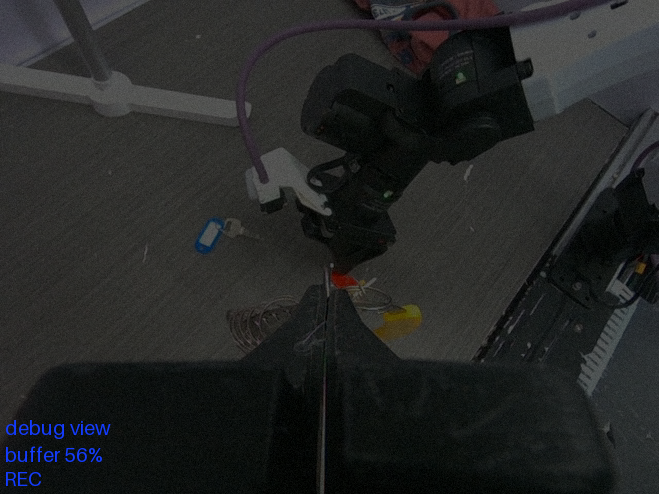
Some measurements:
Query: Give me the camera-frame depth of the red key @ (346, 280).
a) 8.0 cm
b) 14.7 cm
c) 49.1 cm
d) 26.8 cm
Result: c
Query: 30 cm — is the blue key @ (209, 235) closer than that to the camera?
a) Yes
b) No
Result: b
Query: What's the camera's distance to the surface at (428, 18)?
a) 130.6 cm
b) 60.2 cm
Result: b
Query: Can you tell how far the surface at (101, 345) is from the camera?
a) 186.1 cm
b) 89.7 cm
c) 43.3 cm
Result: c
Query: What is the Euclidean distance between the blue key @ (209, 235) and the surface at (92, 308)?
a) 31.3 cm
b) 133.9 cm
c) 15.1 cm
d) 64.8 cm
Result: c
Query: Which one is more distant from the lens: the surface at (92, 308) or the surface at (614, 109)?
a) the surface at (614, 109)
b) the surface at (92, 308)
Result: a
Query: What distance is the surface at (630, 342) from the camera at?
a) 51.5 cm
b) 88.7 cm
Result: a
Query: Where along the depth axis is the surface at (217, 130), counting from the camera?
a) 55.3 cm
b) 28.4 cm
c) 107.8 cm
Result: a
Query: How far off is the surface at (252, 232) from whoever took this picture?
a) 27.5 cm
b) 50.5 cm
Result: b
